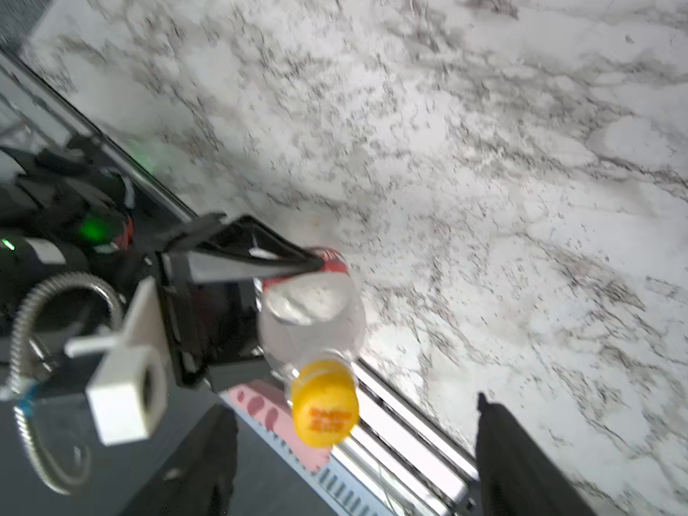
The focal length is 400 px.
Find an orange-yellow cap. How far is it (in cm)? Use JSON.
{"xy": [324, 392], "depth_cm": 18.6}
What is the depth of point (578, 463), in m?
0.38
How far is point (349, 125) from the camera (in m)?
0.45
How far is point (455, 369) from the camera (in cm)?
40.4
